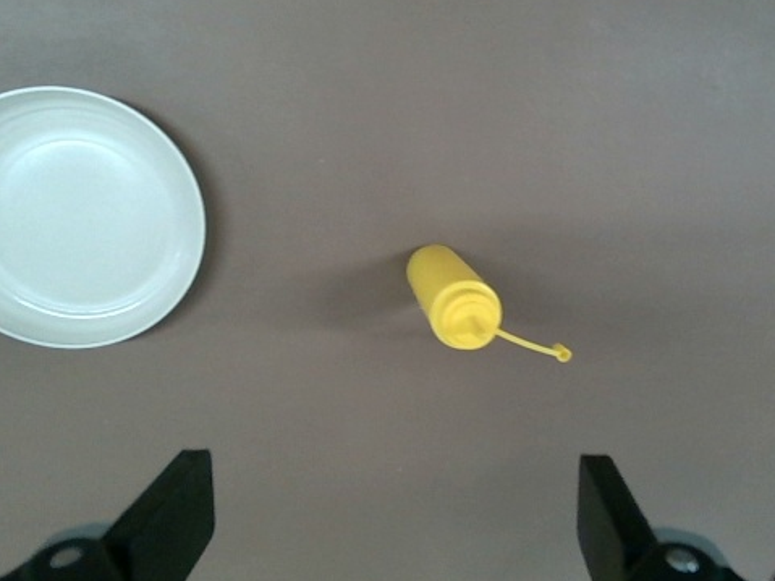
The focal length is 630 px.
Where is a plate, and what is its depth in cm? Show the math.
Position in the image: (62, 209)
Edges: (63, 88), (63, 347)
Span in pixels = 347 − 88 = 259 px
Real span ≈ 19.9 cm
Depth = focal length × real span ÷ span in pixels = 630 × 19.9 ÷ 259 = 48.4 cm
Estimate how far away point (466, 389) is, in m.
0.577
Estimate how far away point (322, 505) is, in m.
0.576
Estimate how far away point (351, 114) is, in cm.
51.0
